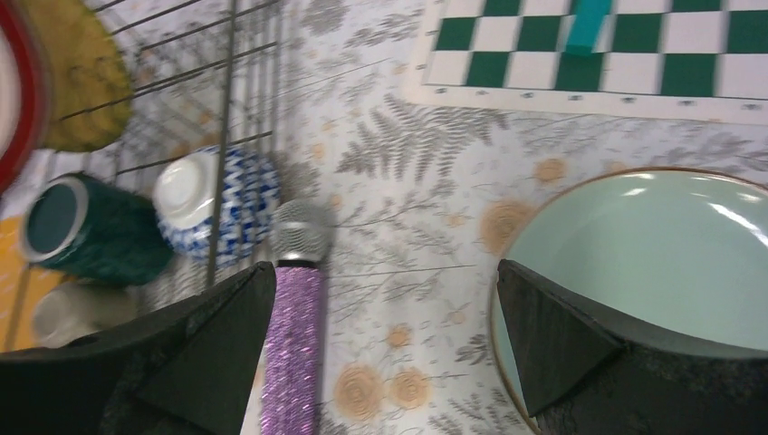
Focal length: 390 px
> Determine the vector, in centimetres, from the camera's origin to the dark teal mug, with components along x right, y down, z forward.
(-23.4, 0.9, 30.4)
